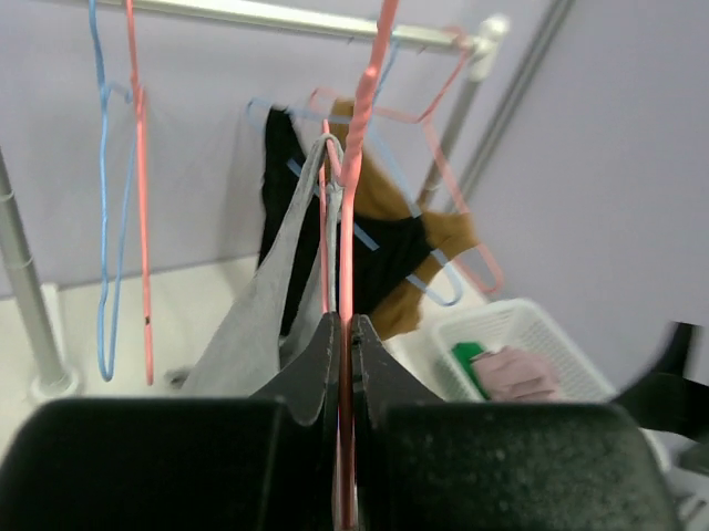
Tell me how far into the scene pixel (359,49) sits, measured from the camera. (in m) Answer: Approx. 0.652 m.
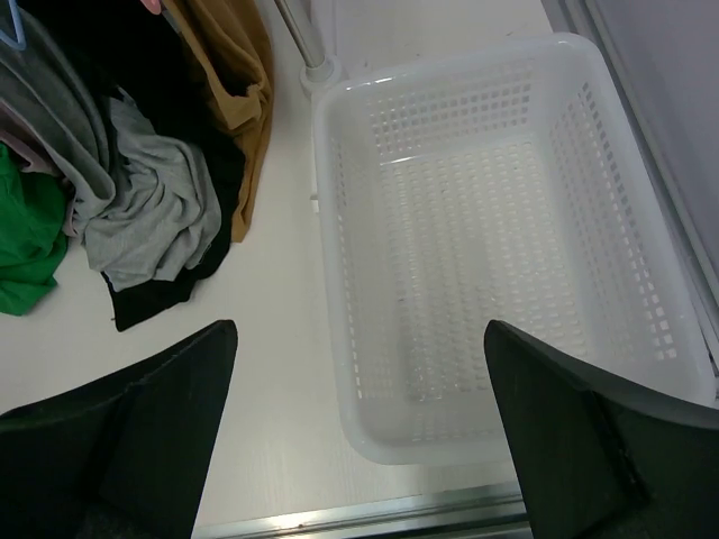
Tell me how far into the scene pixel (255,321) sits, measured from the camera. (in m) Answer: Approx. 0.487 m.
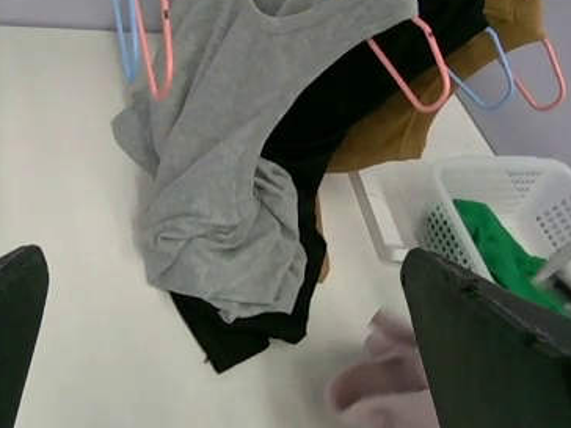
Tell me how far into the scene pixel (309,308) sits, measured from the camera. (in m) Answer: Approx. 0.674 m.
